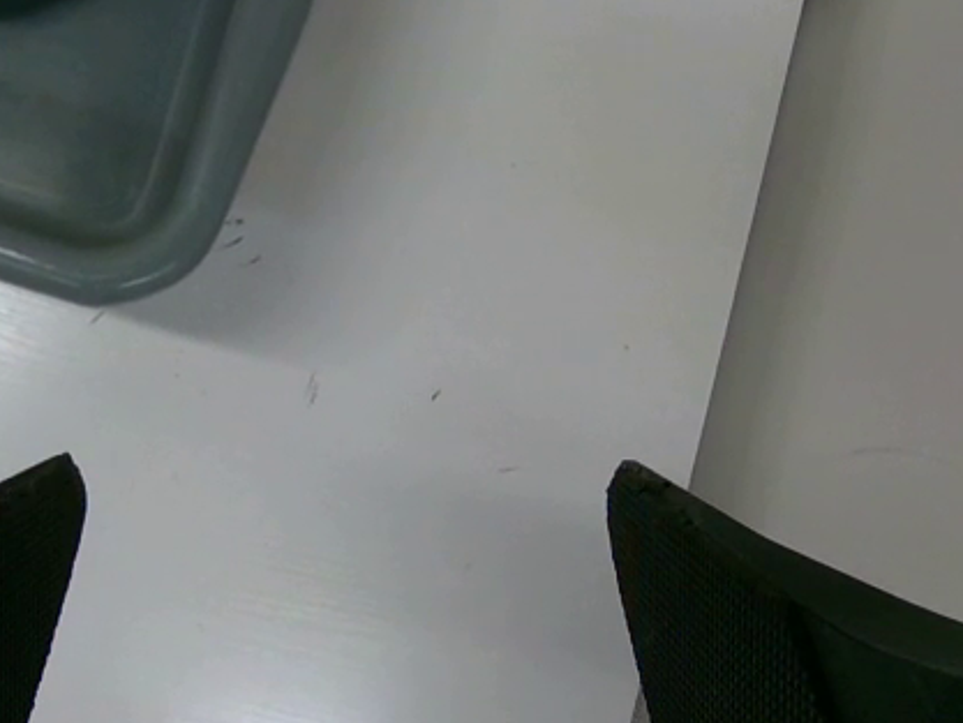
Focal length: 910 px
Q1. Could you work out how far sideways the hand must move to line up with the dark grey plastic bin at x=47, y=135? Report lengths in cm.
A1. 16.3 to the left

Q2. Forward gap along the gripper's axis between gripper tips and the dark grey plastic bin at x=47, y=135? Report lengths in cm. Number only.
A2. 29.8

